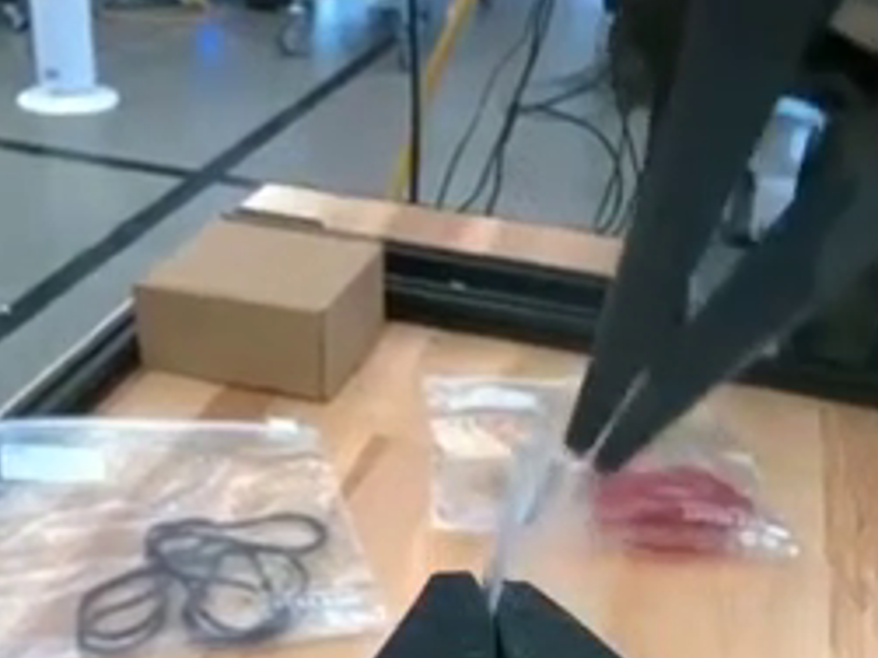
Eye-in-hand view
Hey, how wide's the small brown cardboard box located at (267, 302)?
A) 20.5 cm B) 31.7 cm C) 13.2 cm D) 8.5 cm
C
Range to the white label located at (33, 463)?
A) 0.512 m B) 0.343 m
A
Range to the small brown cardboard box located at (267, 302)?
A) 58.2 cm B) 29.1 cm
A
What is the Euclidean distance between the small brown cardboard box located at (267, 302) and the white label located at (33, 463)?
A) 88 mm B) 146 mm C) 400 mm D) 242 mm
B
